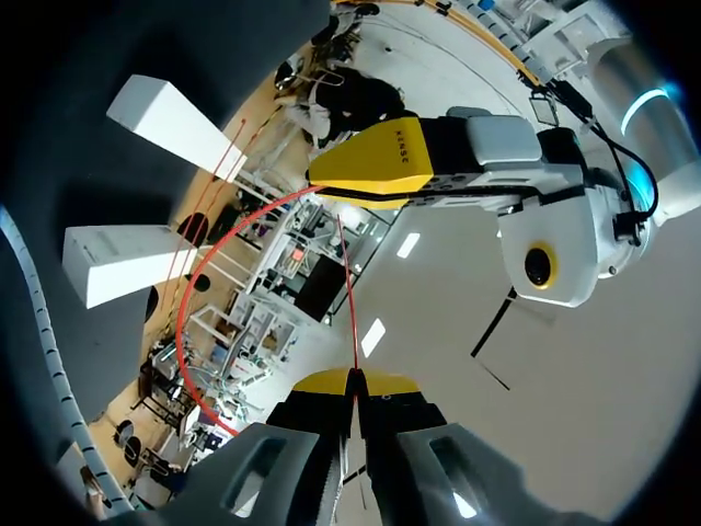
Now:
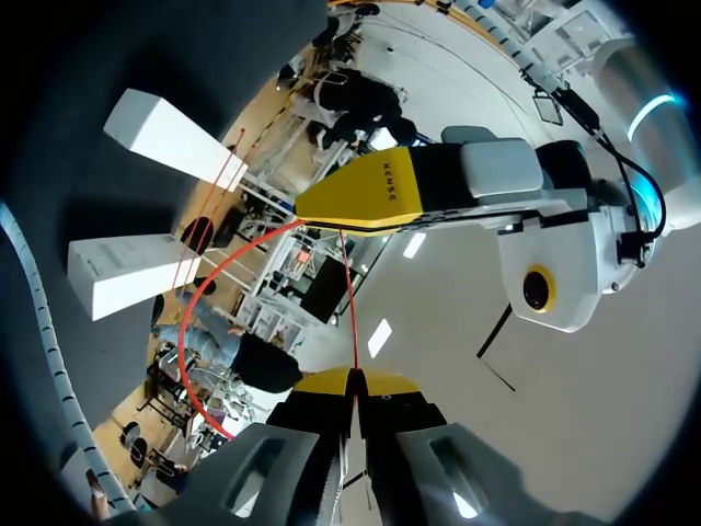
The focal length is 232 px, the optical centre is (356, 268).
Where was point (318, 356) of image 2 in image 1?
[311, 355]
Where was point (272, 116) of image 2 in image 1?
[268, 114]
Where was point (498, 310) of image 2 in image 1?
[494, 307]
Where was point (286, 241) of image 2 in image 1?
[280, 239]
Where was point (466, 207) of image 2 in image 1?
[473, 173]
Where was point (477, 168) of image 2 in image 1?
[482, 137]
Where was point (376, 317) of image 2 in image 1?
[369, 317]
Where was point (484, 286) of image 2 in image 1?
[478, 286]
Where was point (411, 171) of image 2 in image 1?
[421, 138]
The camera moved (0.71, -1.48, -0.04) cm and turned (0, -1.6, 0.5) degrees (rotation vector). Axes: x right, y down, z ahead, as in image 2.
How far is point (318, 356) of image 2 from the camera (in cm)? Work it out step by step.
Match in image 1: (311, 355)
Lens distortion: small
With the camera's turn undone = (311, 355) rotated by (0, 1.6, -0.5) degrees = (318, 355)
Shift in y = 355 - 356 = -1 px, too small to triangulate
Depth ~ 489.2 cm
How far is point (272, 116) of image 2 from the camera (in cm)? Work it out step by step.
Match in image 1: (268, 114)
Lens distortion: too large to triangulate
Depth ~ 164.7 cm
